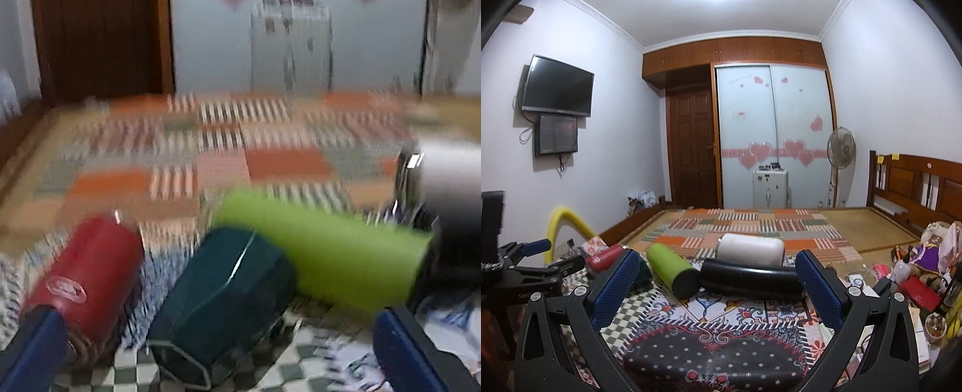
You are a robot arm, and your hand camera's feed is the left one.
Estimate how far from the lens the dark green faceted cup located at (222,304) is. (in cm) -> 22.2 centimetres
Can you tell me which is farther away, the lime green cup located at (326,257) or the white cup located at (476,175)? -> The white cup
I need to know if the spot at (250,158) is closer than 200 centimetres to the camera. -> Yes
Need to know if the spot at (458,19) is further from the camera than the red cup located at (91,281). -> Yes
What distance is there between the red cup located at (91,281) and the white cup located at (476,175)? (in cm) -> 31.5 centimetres
